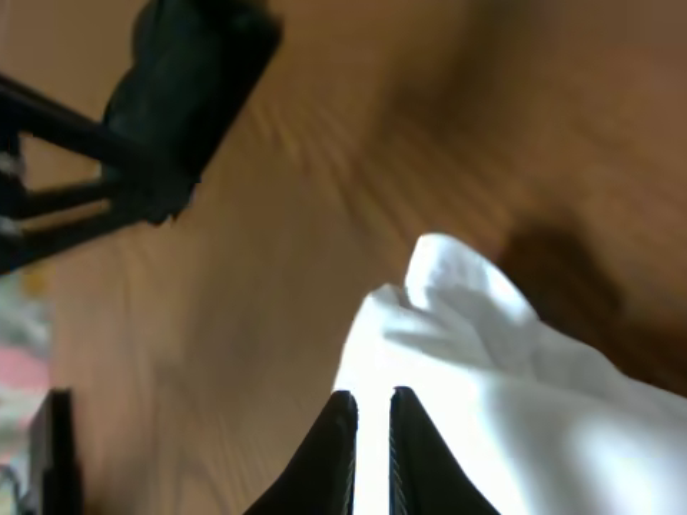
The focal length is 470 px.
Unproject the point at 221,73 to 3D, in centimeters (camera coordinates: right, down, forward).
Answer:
(-10.5, -15.9, 40.7)

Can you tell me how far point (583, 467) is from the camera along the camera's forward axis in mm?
136

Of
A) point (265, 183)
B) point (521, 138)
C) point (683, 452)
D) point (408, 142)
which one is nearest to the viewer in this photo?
point (683, 452)

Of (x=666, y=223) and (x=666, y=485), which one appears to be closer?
(x=666, y=485)

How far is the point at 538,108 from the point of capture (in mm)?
201

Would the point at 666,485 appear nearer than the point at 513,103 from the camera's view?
Yes

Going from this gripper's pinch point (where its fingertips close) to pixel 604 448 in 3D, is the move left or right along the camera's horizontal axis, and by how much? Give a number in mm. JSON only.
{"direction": "right", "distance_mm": 73}

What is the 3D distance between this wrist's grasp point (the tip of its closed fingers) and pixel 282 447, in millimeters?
188

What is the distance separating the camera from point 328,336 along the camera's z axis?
0.851 ft

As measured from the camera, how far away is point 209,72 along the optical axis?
15.95 inches

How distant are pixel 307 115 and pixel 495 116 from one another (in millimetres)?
162

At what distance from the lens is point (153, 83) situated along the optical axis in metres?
0.430

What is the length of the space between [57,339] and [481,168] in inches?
25.36

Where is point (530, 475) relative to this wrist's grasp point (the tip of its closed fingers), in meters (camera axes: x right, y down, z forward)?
(0.052, 0.033, 0.045)

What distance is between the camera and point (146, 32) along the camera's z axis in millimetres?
461

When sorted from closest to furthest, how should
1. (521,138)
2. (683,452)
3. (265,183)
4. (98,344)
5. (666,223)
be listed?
(683,452) → (666,223) → (521,138) → (265,183) → (98,344)

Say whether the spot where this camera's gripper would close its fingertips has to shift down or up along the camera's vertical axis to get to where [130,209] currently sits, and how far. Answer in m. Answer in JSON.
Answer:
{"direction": "up", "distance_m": 0.054}

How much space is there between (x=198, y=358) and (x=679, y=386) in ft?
1.012

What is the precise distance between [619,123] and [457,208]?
7.5 centimetres

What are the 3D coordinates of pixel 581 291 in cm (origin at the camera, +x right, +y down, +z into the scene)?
(8.8, 1.2, 16.7)

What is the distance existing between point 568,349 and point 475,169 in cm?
9.8

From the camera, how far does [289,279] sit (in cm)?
30.0

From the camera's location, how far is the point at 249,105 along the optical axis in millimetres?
412

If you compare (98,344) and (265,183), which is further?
(98,344)

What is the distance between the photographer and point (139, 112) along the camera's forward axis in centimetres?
43.4

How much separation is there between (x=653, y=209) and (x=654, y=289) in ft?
0.094

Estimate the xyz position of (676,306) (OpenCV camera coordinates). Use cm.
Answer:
(10.8, 1.6, 14.3)
